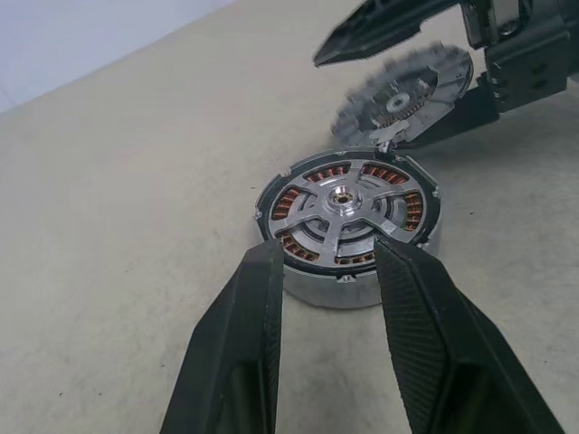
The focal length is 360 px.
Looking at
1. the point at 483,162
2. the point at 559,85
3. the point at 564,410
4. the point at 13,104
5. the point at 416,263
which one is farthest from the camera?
the point at 13,104

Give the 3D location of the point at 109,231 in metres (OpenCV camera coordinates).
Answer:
(-0.125, 0.008, 0.245)

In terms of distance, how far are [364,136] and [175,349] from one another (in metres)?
0.156

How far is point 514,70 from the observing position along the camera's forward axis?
0.504ft

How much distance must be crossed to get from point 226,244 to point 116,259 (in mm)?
73

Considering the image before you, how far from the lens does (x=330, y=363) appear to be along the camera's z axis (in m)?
0.148

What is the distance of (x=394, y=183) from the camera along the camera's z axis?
0.184m

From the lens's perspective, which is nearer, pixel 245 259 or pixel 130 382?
pixel 245 259

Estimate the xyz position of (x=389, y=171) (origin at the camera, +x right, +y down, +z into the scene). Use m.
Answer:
(0.052, -0.025, 0.189)

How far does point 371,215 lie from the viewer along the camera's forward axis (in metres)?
0.170

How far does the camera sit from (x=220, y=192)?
246 mm

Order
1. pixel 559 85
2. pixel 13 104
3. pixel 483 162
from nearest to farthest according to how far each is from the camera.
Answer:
pixel 559 85, pixel 483 162, pixel 13 104

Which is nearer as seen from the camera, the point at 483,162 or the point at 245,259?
the point at 245,259

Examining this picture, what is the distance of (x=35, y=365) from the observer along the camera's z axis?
18.0 centimetres

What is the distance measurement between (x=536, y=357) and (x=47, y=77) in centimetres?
66.1

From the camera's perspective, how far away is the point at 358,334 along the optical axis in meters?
0.155

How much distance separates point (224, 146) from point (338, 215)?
149mm

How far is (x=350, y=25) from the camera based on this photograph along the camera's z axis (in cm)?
16.6

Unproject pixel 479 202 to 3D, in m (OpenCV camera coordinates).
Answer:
(0.100, -0.009, 0.189)

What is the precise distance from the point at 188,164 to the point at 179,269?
0.352 feet

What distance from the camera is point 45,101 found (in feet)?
1.665

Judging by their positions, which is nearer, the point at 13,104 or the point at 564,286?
the point at 564,286
